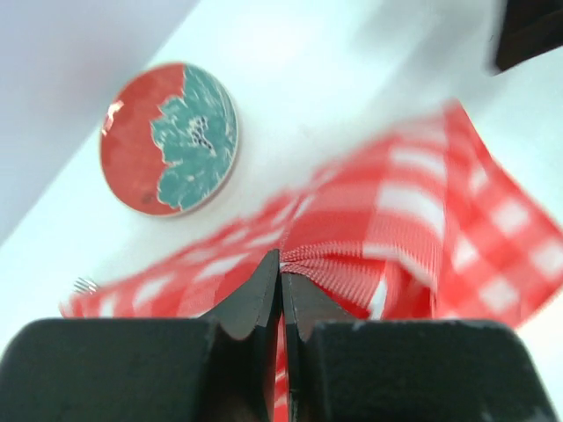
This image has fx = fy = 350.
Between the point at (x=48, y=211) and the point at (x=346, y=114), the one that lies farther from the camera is the point at (x=48, y=211).
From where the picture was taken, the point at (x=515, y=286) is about 0.350m away.
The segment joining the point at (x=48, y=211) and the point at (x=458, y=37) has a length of 0.624m.
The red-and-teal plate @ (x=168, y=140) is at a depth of 0.488m.
